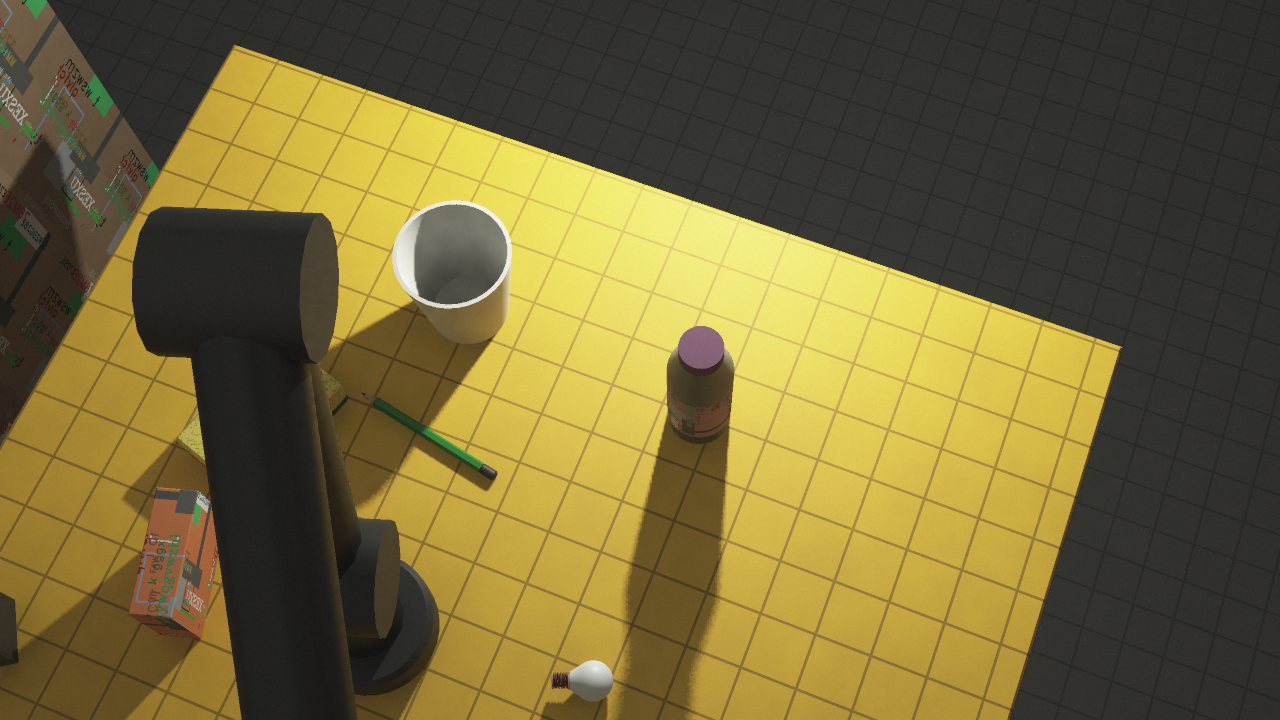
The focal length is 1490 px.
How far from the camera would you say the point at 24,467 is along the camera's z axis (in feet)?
3.527

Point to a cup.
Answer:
(456,268)

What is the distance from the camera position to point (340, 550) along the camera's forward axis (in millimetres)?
832

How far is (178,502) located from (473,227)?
27.7 cm

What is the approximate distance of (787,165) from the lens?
75.36 inches

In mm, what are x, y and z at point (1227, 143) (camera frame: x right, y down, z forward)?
(754, -278, 1910)

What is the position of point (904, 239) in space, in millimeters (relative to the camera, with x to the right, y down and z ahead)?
(332, -151, 1871)

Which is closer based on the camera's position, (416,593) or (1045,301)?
(416,593)

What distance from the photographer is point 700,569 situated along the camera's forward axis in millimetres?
1035

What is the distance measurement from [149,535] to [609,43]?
3.858 feet

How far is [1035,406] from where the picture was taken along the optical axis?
107.3 cm

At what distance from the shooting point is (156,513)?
0.990m

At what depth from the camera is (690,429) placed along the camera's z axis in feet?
3.419

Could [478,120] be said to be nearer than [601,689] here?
No

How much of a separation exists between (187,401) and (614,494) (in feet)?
1.056

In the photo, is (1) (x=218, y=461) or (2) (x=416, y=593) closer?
(1) (x=218, y=461)

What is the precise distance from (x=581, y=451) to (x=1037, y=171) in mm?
1044

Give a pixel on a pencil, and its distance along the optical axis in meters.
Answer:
(432,437), 1.068 meters

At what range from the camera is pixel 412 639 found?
3.235 ft
